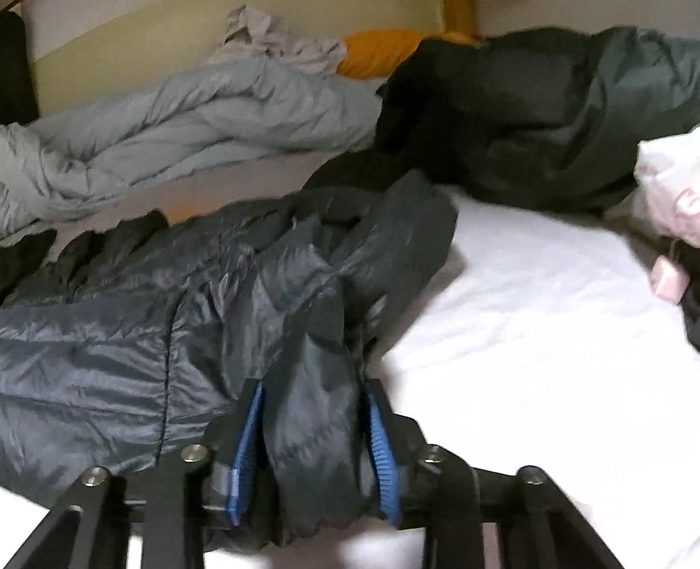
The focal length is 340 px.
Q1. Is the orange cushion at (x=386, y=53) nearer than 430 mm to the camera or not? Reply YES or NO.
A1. NO.

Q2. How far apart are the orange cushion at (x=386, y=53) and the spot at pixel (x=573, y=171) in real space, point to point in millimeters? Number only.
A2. 709

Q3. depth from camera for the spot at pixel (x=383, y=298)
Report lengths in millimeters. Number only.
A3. 177

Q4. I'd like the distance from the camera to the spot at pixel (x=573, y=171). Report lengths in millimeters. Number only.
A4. 285

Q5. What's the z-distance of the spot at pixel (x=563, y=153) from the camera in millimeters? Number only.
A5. 280

